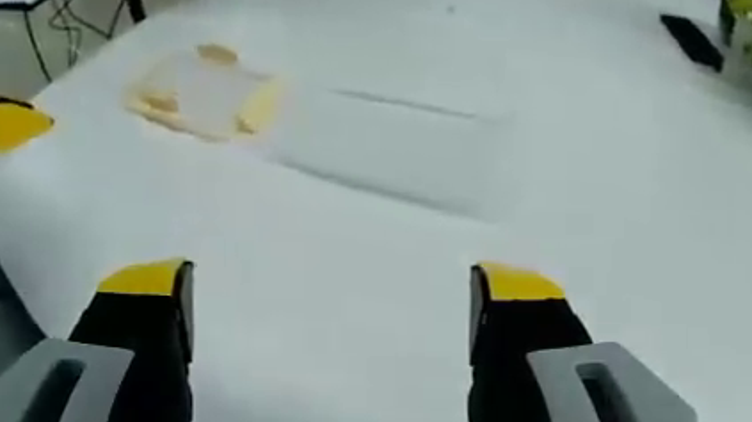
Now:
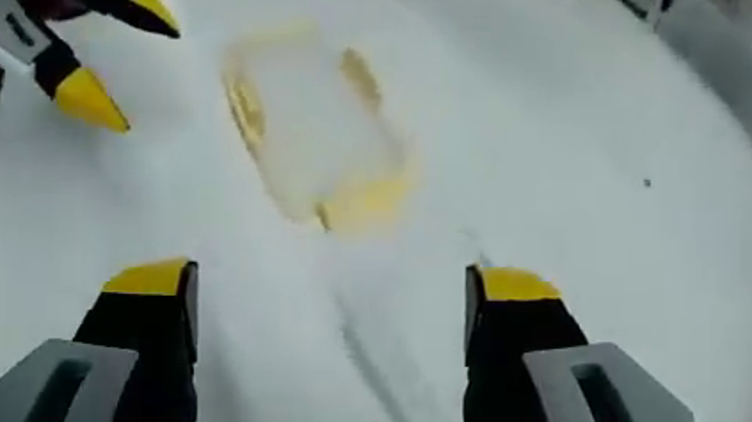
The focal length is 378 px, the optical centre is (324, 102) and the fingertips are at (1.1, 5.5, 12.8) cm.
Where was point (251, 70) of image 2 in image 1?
[149, 84]
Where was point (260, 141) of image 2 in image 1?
[179, 116]
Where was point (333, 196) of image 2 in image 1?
[244, 113]
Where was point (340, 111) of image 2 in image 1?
[218, 76]
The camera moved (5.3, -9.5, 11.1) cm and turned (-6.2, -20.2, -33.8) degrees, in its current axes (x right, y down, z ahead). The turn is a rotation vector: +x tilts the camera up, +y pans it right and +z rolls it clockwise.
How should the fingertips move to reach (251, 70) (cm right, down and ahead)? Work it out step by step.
In image 1: (149, 84)
Lens distortion: too large to triangulate
Estimated depth: about 33.2 cm
Right of the camera: about -6.6 cm
Down from the camera: about -2.8 cm
Offset = (right, down, depth) - fingertips = (-6.6, -2.8, 33.2) - (1.1, 5.5, 12.8) = (-7.7, -8.3, 20.4) cm
Would the fingertips close on that exact spot? no
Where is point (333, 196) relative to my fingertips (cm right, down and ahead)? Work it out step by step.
In image 1: (244, 113)
Lens distortion: small
Corrected for the turn = (244, 113) rotated by (6.2, 20.2, 33.8) degrees = (391, 66)
Shift in y = 66 - 196 = -130 px
Pixels from centre = 66 - 102 = -36 px
Depth = (focal length * move down - pixels from centre * move ahead) / shift = (378 * (-9.5) - (-36) * 11.1) / (-130) = (-3591 - (-399.6)) / (-130) = -3191.4 / (-130) = 24.5 cm
Right of the camera: about 0.6 cm
Down from the camera: about 6.3 cm
Offset = (right, down, depth) - fingertips = (0.6, 6.3, 24.5) - (1.1, 5.5, 12.8) = (-0.5, 0.8, 11.7) cm
Would the fingertips close on that exact spot? no
